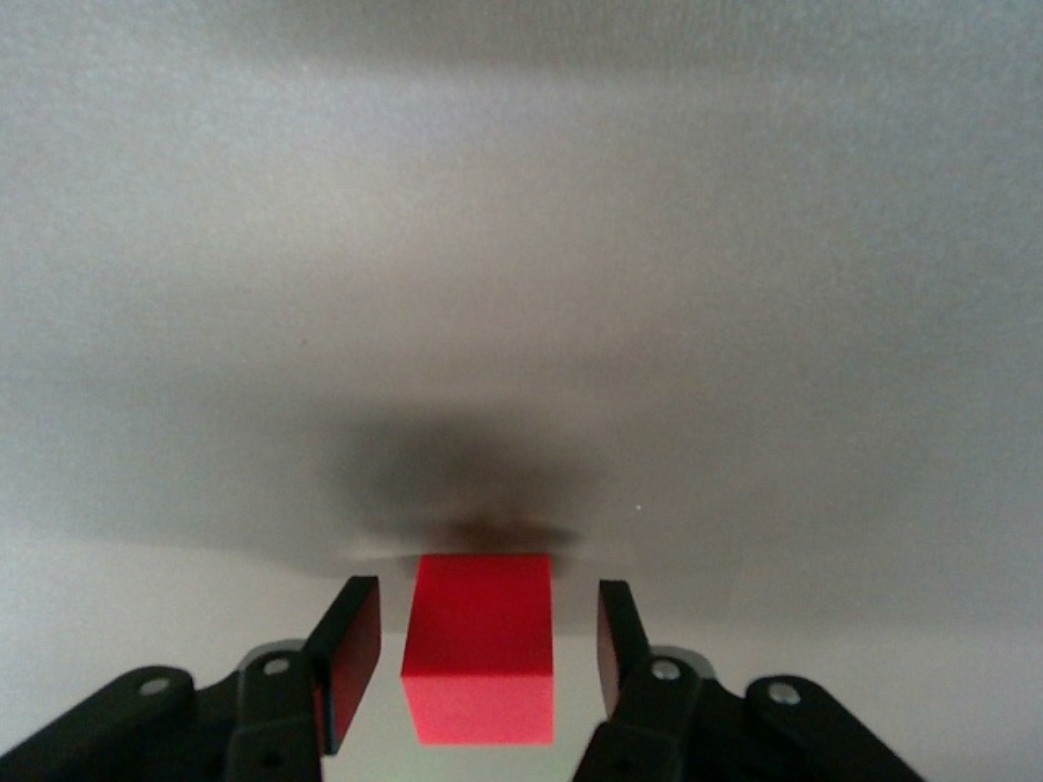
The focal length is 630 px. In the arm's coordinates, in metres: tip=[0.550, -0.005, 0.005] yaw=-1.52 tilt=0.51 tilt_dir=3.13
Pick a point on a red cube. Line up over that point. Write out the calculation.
Red cube: at (478, 667)
Where the gripper would land: (486, 636)
Offset right in the image ~ 0.001 m
Offset up in the image ~ 0.014 m (measured in the arm's xy plane; from this camera angle, the point appears below the landing spot)
Image right, in the arm's axes = (cos(yaw), sin(yaw)) = (cos(-1.52), sin(-1.52)) = (0.051, -0.999)
Image up, in the arm's axes = (-sin(yaw), cos(yaw)) = (0.999, 0.051)
Move = offset right * image right + offset up * image up = 0.001 * (0.051, -0.999) + 0.014 * (0.999, 0.051) = (0.014, 0.000) m
Target = tip + move = (0.550, -0.005) + (0.014, 0.000) = (0.564, -0.005) m
Length of the move = sqrt(0.014**2 + 0.000**2) = 0.014 m
Lined up to begin with (within 0.02 m)? 0.014 < 0.02, so yes
